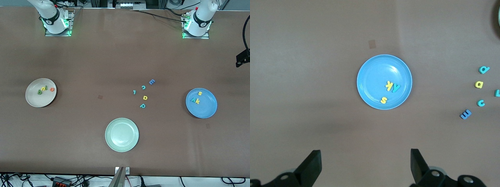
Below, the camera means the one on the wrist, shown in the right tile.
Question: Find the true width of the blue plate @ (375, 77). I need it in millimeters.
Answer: 199 mm

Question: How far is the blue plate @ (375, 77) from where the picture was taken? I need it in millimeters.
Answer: 556 mm

